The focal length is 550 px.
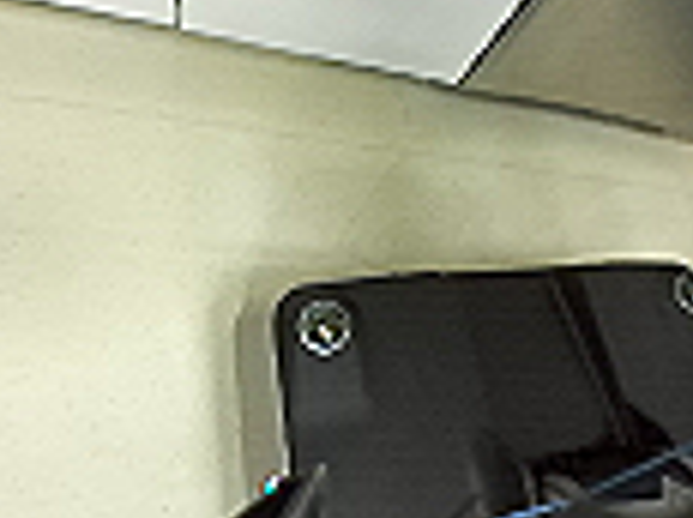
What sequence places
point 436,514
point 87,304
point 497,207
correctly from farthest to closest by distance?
point 497,207, point 87,304, point 436,514

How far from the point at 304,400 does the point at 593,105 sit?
2.856 feet

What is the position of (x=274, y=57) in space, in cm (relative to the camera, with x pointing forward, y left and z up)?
(100.7, 12.8, 36.5)

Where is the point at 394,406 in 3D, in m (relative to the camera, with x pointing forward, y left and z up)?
(0.563, -0.051, -0.153)

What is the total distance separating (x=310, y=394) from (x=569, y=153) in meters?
0.883

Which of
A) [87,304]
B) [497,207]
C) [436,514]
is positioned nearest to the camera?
[436,514]

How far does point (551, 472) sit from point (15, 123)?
867mm

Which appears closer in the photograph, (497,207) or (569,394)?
(569,394)

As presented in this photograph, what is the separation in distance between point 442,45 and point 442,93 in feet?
0.707

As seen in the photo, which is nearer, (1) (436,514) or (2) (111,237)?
(1) (436,514)

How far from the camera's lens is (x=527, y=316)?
0.698 meters

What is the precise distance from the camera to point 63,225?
0.829m

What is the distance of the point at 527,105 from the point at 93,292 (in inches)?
35.89

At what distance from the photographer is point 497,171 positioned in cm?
107.9

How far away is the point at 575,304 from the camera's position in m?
0.707

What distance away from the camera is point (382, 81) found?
1061 mm

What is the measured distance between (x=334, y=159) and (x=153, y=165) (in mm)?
293

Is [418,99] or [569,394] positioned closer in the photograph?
[569,394]

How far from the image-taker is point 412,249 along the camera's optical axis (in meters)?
0.966

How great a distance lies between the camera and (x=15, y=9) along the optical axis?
897mm

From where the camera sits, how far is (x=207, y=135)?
924 millimetres

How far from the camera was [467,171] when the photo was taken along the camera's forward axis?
1.055 m

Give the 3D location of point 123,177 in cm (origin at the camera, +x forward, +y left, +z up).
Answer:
(86.8, 33.5, 12.4)
